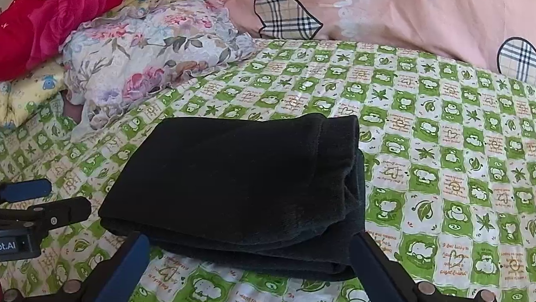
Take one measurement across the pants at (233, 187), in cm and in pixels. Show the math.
Real size ≈ 13.3 cm
Opposite edges: (228, 266), (238, 119)
Apparent size = √((238 - 228)² + (266 - 119)²) = 147 px
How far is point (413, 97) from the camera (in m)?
0.315
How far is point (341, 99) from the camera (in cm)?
34.7
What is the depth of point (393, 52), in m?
0.376
